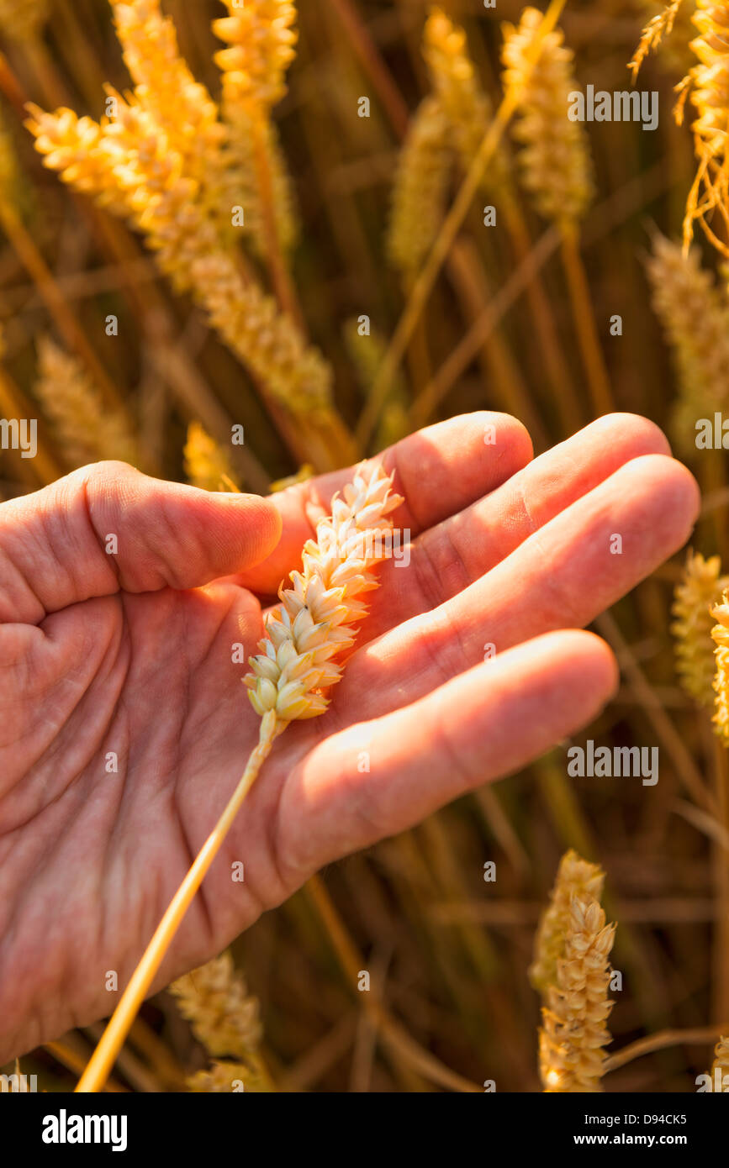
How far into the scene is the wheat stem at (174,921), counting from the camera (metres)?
0.188m
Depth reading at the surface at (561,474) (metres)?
0.238m
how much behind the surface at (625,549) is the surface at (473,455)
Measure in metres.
0.041m
